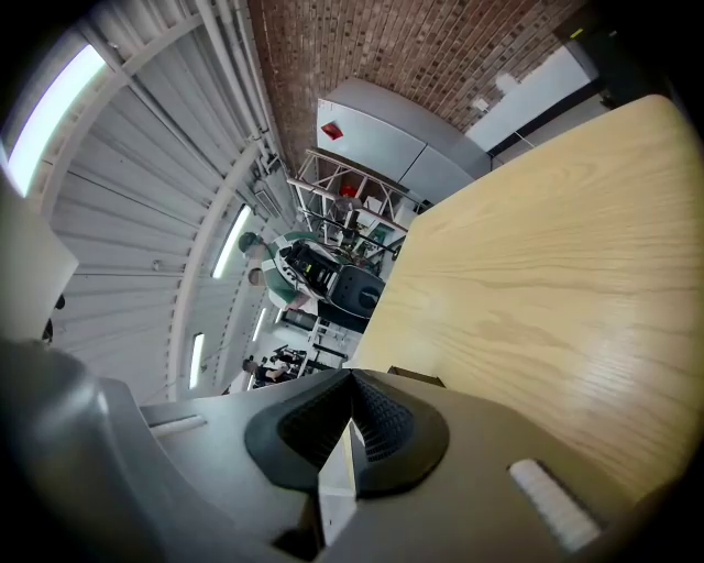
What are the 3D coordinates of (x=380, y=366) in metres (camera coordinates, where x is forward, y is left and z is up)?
(0.328, -0.057, -0.169)

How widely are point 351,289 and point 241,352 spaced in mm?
4646

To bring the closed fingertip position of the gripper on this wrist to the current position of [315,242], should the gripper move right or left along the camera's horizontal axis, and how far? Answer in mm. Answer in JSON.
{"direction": "left", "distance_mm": 251}

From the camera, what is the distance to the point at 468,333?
0.552ft

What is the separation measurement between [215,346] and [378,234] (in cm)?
435.4

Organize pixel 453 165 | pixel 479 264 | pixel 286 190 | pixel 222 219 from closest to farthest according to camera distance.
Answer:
pixel 479 264
pixel 453 165
pixel 222 219
pixel 286 190

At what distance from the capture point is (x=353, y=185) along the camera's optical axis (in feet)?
8.208

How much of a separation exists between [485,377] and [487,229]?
19.2cm

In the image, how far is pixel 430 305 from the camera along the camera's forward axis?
26.1cm

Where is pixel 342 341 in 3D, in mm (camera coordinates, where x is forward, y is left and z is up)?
(3690, 237, -1257)

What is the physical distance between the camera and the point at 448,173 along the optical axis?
3.417 feet

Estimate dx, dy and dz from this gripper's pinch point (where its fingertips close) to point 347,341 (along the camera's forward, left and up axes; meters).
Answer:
(3.343, 0.121, -1.121)

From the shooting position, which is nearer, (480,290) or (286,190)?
(480,290)

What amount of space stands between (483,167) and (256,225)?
3.810 metres

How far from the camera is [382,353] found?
345 millimetres

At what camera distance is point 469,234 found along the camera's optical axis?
9.01 inches

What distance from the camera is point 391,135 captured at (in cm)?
94.0

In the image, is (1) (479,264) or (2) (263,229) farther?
(2) (263,229)

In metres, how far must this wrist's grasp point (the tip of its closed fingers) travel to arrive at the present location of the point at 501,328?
0.156

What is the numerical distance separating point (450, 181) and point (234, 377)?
6.180 metres

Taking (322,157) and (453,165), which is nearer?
(453,165)

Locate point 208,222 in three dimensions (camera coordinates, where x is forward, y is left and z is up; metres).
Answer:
(1.751, 1.944, 0.858)

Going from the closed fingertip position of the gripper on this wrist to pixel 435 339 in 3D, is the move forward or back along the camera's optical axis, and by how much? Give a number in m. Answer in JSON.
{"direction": "forward", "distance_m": 0.111}

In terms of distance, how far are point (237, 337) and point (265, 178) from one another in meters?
3.814

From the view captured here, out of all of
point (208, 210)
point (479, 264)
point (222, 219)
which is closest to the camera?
point (479, 264)

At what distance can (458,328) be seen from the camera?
186mm

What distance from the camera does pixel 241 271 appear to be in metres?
3.304
